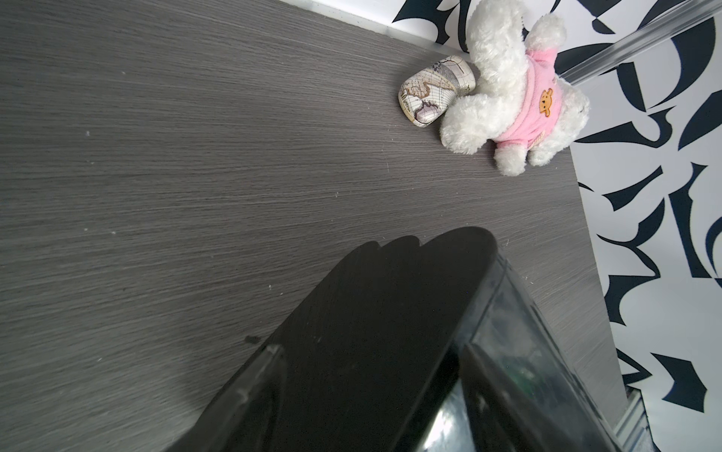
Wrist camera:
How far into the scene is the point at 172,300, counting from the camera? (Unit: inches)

7.8 inches

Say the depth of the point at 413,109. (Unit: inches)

13.5 inches

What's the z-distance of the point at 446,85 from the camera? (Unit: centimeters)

35.3 centimeters

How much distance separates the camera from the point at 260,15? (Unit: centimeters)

27.6 centimeters

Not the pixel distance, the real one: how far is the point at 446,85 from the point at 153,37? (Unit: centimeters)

32.9 centimeters

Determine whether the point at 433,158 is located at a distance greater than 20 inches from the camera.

no

